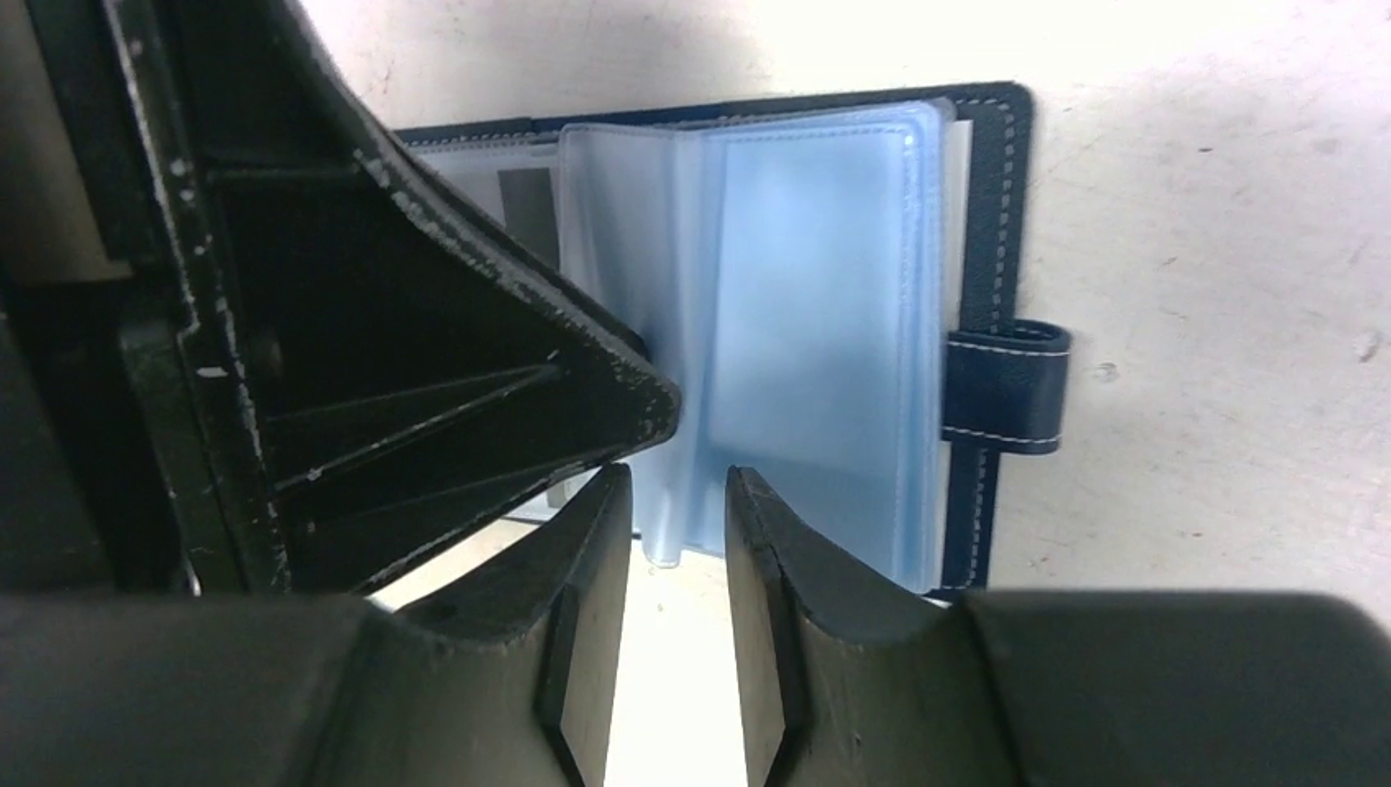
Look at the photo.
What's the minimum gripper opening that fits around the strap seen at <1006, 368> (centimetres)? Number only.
2

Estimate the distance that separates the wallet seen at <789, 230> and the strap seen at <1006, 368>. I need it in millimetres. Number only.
49

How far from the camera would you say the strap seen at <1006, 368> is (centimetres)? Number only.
13

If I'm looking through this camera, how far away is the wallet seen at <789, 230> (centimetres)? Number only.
14

